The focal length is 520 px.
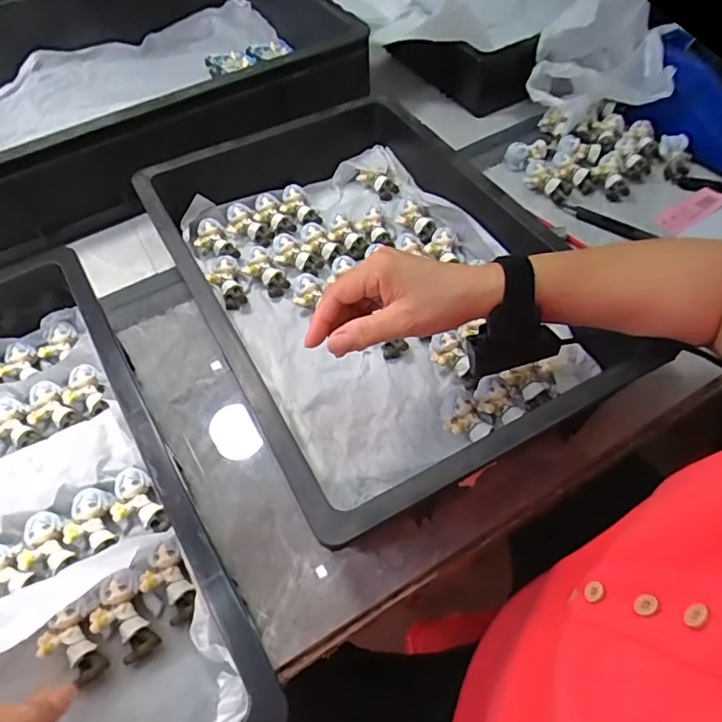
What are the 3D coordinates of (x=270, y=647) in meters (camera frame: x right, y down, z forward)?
(-0.064, 0.205, 0.372)

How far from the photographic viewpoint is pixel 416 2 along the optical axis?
2.073ft

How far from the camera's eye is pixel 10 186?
0.556 m

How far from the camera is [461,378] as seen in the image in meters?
0.476

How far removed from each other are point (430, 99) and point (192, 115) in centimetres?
30.4

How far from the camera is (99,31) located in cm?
75.6

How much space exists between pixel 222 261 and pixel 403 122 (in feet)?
0.824

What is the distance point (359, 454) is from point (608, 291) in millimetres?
231

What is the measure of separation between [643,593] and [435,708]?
1.153 feet

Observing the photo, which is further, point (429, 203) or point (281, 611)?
point (429, 203)

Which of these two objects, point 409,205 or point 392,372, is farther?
point 409,205

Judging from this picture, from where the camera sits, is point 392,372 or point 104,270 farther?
point 104,270

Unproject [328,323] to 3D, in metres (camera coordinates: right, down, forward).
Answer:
(-0.024, -0.028, 0.382)

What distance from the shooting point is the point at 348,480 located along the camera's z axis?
0.427 m

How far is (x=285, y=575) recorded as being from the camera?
15.87 inches

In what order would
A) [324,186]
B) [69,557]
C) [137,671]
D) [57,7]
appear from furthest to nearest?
[57,7] > [324,186] > [69,557] > [137,671]

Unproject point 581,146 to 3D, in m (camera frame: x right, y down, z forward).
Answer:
(0.251, -0.245, 0.594)

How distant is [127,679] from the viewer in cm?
35.0

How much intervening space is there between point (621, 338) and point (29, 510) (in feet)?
1.565

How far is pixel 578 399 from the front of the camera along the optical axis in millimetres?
367

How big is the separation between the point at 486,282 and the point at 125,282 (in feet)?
1.393

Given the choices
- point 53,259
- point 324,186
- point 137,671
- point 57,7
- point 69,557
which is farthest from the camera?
point 57,7

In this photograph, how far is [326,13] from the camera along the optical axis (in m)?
0.635
